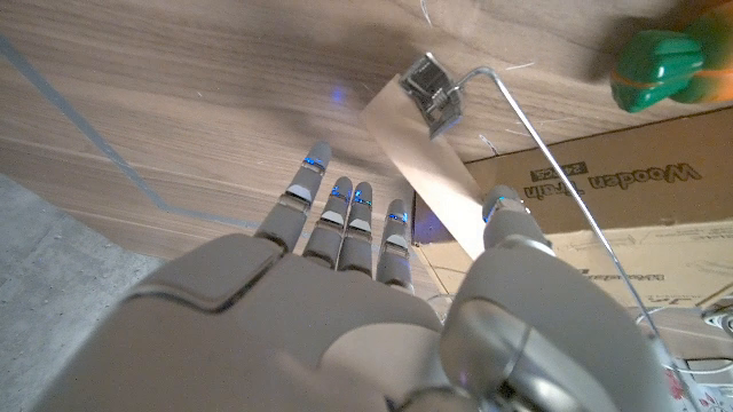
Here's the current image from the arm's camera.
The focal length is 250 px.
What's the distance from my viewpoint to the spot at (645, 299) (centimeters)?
Depth: 21.2 centimeters.

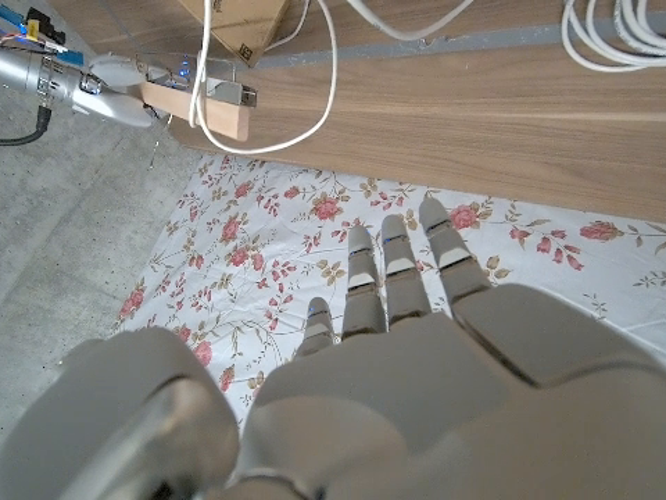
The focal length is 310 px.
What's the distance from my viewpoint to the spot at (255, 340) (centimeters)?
Depth: 62.5 centimeters.

